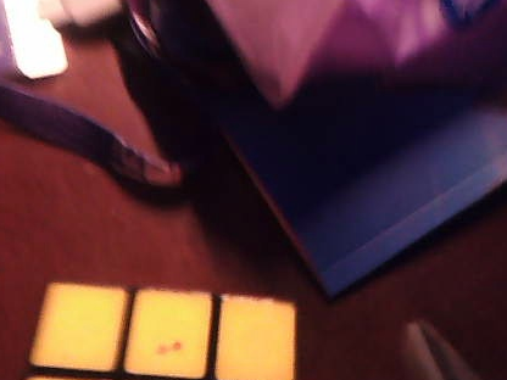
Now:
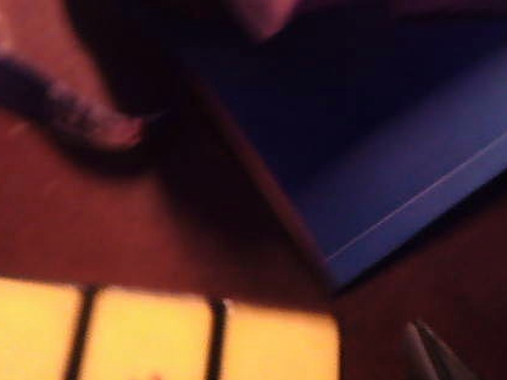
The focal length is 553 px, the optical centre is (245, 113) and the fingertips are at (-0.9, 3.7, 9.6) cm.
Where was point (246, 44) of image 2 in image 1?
[266, 109]
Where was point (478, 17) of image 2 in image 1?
[447, 87]
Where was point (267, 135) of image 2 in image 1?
[278, 178]
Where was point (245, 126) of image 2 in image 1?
[261, 170]
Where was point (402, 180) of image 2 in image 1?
[382, 214]
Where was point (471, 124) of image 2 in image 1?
[438, 172]
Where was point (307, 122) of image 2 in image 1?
[309, 169]
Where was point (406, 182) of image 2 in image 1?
[386, 215]
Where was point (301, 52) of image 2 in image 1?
[306, 116]
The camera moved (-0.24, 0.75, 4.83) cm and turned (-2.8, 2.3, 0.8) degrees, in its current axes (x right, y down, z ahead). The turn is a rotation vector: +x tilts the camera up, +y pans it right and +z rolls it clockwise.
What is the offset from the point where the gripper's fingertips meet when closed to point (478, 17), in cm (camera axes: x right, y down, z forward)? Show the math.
In image 1: (447, 87)
Lens distortion: small
With the camera's turn undone = (447, 87) rotated by (2.8, -2.3, -0.8) degrees = (422, 58)
Parallax in x = 422 − 478 = -56 px
Pixels from centre = 422 − 245 = 177 px
Depth = (focal length × move right − pixels from centre × move ahead) / parallax = (553 × (-0.24) − 177 × 4.83) / (-56) = (-132.72 − 854.91) / (-56) = -987.63 / (-56) = 17.6 cm
Right of the camera = (x − centre x) × depth / focal length = (478 − 245) × 17.6 / 553 = 7.4 cm
Down from the camera = (y − centre y) × depth / focal length = (17 − 113) × 17.6 / 553 = -3.1 cm
Offset = (right, down, depth) − fingertips = (7.4, -3.1, 17.6) − (-0.9, 3.7, 9.6) = (8.3, -6.8, 8.0) cm
Would closing now pinch that exact spot? no
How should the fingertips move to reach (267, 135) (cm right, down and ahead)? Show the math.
In image 1: (278, 178)
Lens distortion: small
With the camera's turn undone = (278, 178) rotated by (2.8, -2.3, -0.8) degrees = (256, 150)
Parallax in y = 150 − 135 = 15 px
Pixels from centre = 150 − 113 = 37 px
Depth = (focal length × move down − pixels from centre × move ahead) / parallax = (553 × 0.75 − 37 × 4.83) / 15 = (414.75 − 178.71) / 15 = 236.04 / 15 = 15.7 cm
Right of the camera = (x − centre x) × depth / focal length = (267 − 245) × 15.7 / 553 = 0.6 cm
Down from the camera = (y − centre y) × depth / focal length = (135 − 113) × 15.7 / 553 = 0.6 cm
Offset = (right, down, depth) − fingertips = (0.6, 0.6, 15.7) − (-0.9, 3.7, 9.6) = (1.5, -3.1, 6.1) cm
Would closing now pinch that exact spot? no
